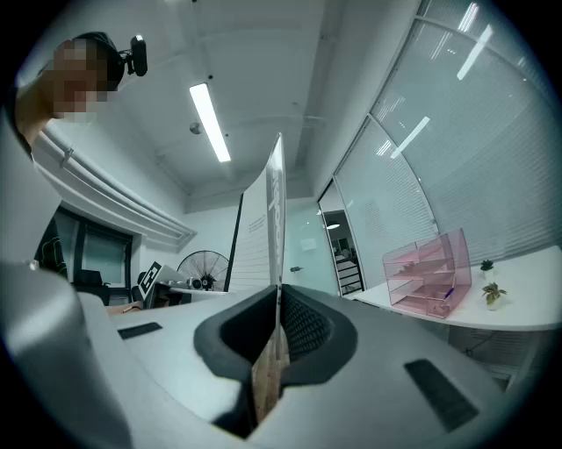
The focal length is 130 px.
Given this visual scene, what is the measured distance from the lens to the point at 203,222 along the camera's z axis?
2.63 m

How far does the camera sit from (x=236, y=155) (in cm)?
247.6

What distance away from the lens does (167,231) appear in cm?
221.2

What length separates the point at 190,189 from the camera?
288.1cm

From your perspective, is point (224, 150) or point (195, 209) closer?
point (224, 150)

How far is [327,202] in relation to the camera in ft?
9.33

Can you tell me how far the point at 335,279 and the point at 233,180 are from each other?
9.903 ft

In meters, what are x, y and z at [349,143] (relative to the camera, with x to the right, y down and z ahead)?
(0.833, -0.968, 1.382)

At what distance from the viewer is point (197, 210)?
2.72 m

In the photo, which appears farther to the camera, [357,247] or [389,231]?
[357,247]

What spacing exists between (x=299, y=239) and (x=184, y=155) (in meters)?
2.80

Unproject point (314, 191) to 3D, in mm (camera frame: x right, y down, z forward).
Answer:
(721, -672, 2824)

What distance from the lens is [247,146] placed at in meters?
2.32

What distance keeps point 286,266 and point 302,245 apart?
1.641 ft

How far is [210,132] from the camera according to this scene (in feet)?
4.44

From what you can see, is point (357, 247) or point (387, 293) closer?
point (387, 293)

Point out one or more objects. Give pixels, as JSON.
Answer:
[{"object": "grip", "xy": [274, 326]}]

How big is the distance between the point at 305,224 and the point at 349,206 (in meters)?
1.08
